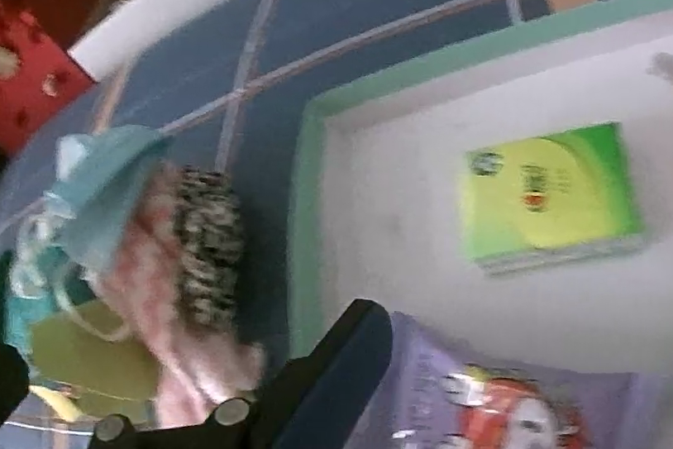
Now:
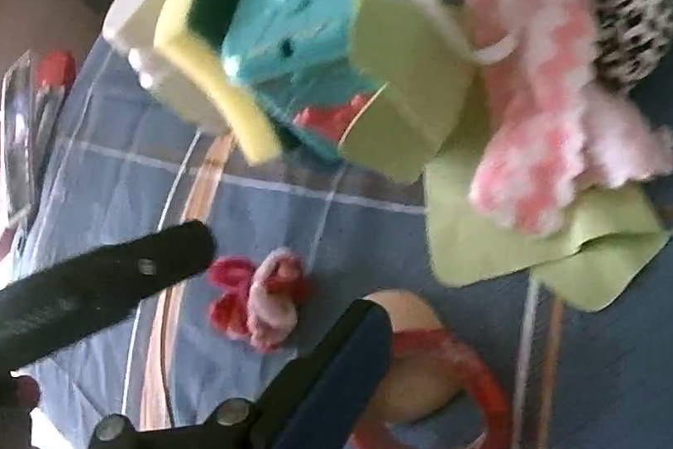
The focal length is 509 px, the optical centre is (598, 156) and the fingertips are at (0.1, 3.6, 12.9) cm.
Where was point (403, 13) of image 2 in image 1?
[61, 325]
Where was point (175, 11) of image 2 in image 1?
out of view
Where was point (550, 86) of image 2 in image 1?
[155, 348]
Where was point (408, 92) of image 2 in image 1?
[86, 378]
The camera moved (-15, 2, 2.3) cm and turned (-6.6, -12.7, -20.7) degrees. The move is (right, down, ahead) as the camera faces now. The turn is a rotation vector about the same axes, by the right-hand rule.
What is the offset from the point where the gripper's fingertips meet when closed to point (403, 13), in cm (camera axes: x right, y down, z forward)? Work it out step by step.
In image 1: (61, 325)
Lens distortion: too large to triangulate
Depth by eye ~ 14.0 cm
Right of the camera ~ -5.8 cm
Down from the camera ~ -4.3 cm
Offset = (right, down, depth) - fingertips = (-5.8, -4.3, 14.0) - (0.1, 3.6, 12.9) = (-5.9, -7.9, 1.1) cm
Between the fingers? no
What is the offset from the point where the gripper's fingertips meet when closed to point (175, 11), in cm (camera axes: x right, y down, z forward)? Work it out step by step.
In image 1: out of view, so can't triangulate
Depth by eye ~ 14.2 cm
Right of the camera ~ -16.6 cm
Down from the camera ~ -5.7 cm
Offset = (right, down, depth) - fingertips = (-16.6, -5.7, 14.2) - (0.1, 3.6, 12.9) = (-16.7, -9.3, 1.3) cm
Between the fingers? no
